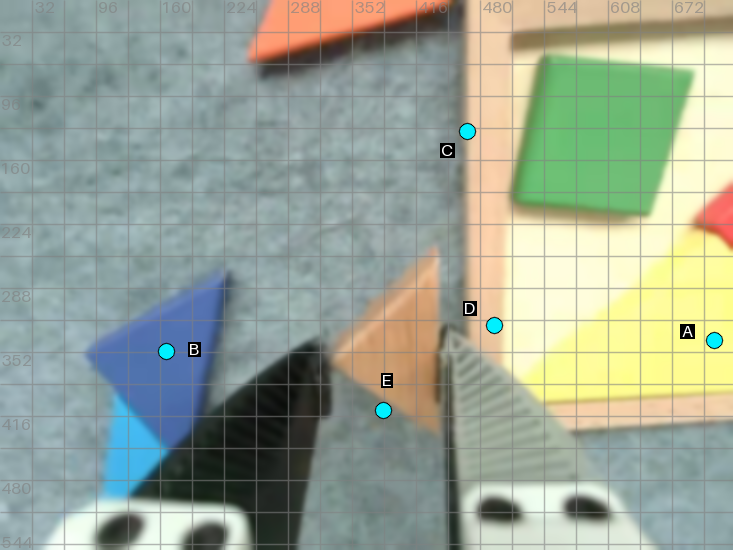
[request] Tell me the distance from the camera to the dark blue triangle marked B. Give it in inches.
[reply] Around 5.8 in
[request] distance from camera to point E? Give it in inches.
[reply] Around 6.5 in
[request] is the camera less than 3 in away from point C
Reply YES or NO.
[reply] NO
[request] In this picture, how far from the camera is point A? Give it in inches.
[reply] Around 5.8 in
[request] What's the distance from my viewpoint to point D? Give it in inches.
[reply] Around 5.7 in
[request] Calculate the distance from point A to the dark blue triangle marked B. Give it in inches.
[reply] Around 6.1 in
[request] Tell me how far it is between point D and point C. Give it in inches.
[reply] Around 2.1 in
